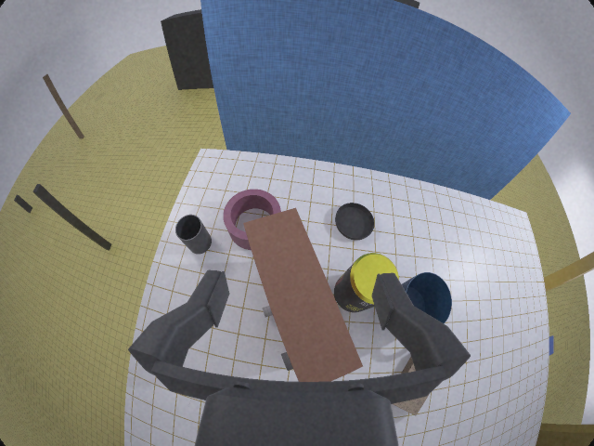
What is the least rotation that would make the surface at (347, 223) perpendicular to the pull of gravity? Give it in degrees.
about 0°
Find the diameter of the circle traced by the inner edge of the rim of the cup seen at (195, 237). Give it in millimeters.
about 46mm
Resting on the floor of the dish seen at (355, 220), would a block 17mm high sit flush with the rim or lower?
nope
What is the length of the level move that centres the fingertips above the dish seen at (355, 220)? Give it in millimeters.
about 227mm
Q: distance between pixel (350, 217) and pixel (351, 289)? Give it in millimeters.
about 196mm
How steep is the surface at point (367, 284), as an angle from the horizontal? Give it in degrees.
about 0°
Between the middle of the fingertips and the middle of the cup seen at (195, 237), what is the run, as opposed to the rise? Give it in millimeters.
about 219mm
